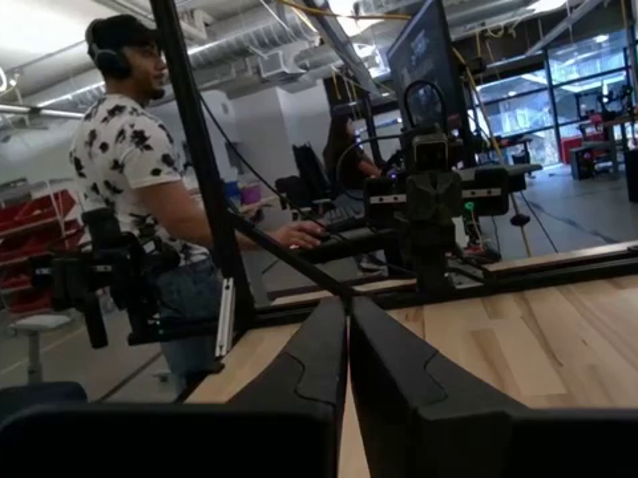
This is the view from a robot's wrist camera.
The spot at column 617, row 60 vs the spot at column 429, row 137, which is nearer the lens?
The spot at column 429, row 137.
Not the pixel distance, the real one: how far is the spot at column 429, row 137 from the spot at column 617, row 60?
5445 mm.
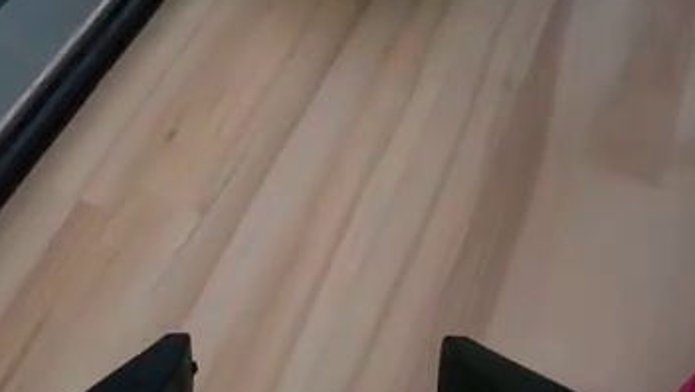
The spot at column 557, row 76 vs the spot at column 179, row 383, which is nearer the lens?
The spot at column 179, row 383.
Not the pixel distance, the real one: how far is the spot at column 165, row 295 from the spot at column 452, row 367?
268 mm.
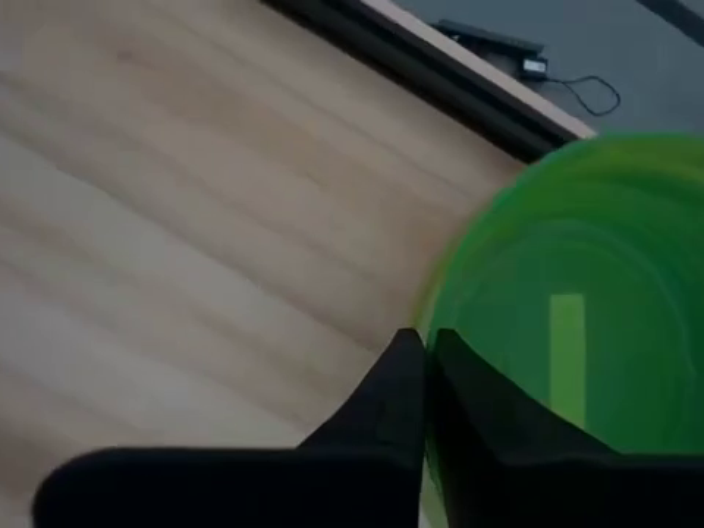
The spot at column 629, row 184 vs the spot at column 525, row 72, which is nearer the lens?
The spot at column 629, row 184.
Not the pixel distance, the real one: how far is the spot at column 525, row 72 from the spot at column 629, row 184?
1153 mm.
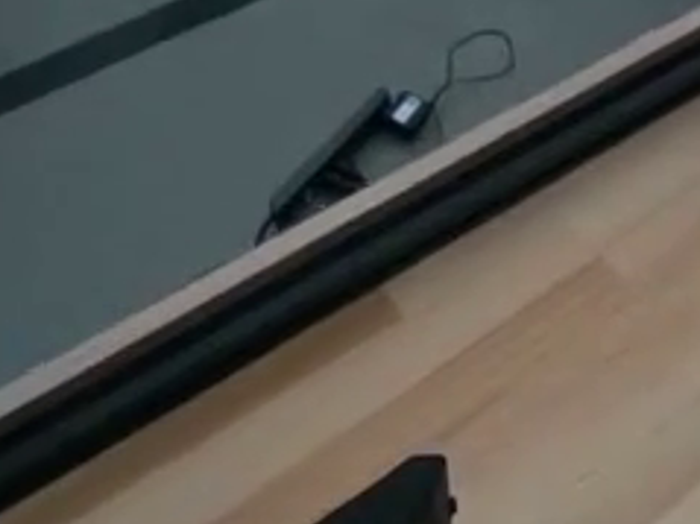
The spot at column 341, row 270 vs the spot at column 83, row 89, which is nearer the lens?
The spot at column 341, row 270.
Not the pixel distance, the real one: how far is the spot at column 341, row 270 from the spot at column 159, row 185?
1199 mm.
